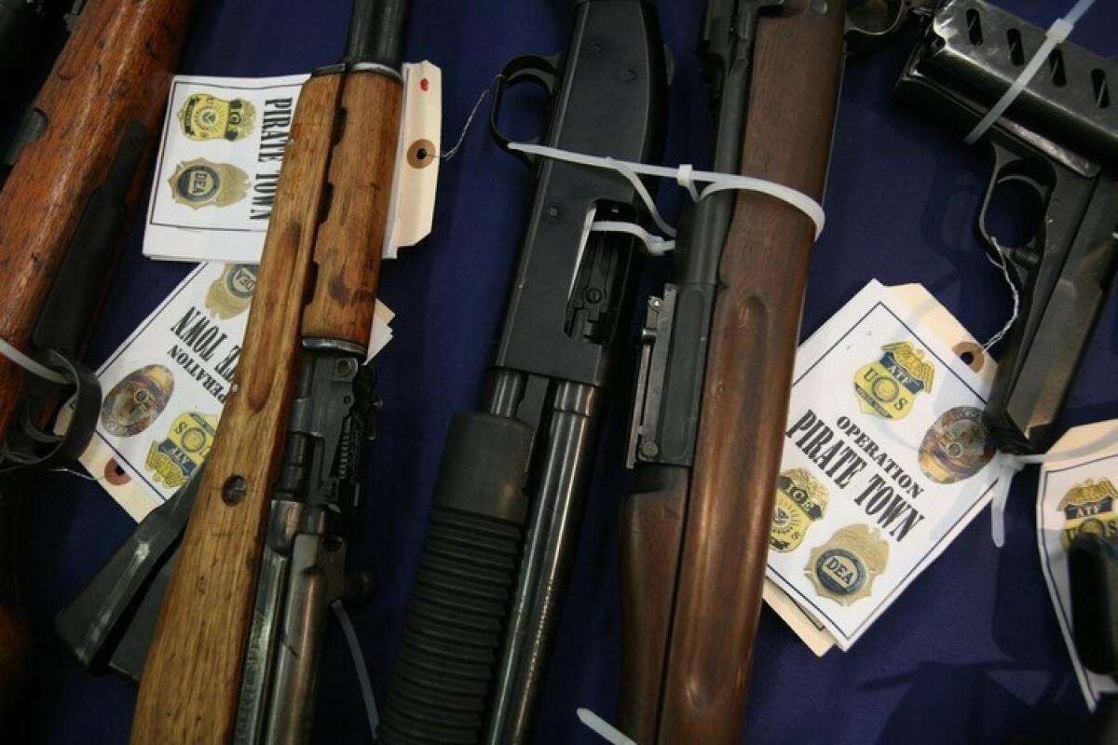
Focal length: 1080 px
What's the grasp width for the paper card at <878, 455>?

4.0 inches.

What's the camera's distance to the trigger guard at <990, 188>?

20.8 inches.

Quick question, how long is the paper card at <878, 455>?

6.9 inches.

